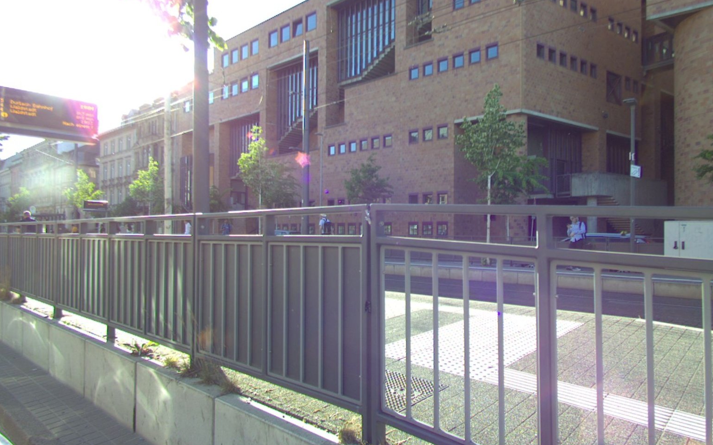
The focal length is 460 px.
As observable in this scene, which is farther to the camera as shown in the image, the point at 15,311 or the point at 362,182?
the point at 362,182

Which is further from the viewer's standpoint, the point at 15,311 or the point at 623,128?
the point at 623,128

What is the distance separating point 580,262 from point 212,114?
1246 cm

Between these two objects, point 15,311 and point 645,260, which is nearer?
point 15,311

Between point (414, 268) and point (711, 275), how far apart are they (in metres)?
7.46

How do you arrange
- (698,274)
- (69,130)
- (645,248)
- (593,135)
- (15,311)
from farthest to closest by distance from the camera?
(593,135), (645,248), (698,274), (69,130), (15,311)

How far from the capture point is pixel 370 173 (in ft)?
102

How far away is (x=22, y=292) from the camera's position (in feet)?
18.5

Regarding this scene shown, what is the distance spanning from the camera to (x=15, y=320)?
17.3ft

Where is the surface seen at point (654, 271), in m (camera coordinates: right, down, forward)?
(9.14, 1.48, 13.94)

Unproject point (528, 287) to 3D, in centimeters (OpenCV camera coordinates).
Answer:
(421, 155, 1119)

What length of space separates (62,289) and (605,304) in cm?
850

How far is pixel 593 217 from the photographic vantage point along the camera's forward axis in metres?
29.3

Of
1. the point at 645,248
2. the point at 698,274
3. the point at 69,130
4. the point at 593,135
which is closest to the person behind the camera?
the point at 69,130

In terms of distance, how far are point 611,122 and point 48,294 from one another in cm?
3609

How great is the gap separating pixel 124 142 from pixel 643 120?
213 ft

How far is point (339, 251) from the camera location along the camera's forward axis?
19818 mm

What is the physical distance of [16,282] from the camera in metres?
5.91

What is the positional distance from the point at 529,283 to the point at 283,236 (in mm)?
10486

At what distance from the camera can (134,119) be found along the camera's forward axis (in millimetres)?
65222

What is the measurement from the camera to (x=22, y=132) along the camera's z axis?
28.0 feet

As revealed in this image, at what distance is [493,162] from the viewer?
564 inches

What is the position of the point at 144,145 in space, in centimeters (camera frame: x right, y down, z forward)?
(-2705, -959, 6031)
